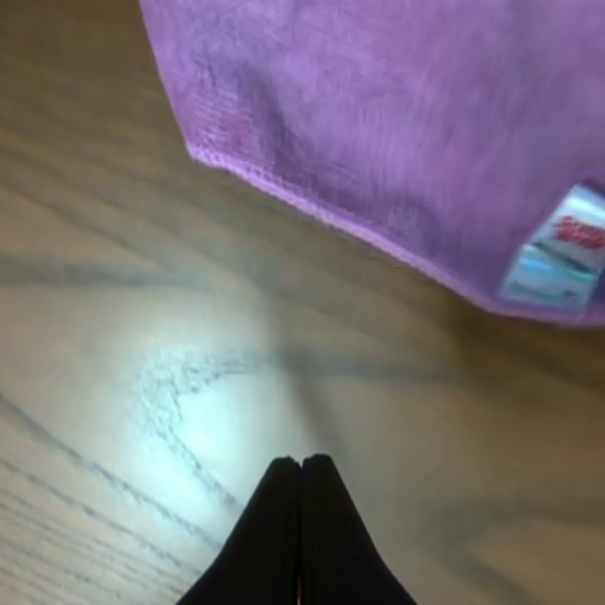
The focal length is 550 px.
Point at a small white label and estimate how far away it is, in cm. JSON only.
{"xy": [589, 232], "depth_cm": 14.4}
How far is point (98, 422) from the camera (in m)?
0.182
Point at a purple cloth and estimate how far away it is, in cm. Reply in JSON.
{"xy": [420, 116], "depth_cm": 14.9}
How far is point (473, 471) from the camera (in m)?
0.159
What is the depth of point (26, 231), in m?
0.179
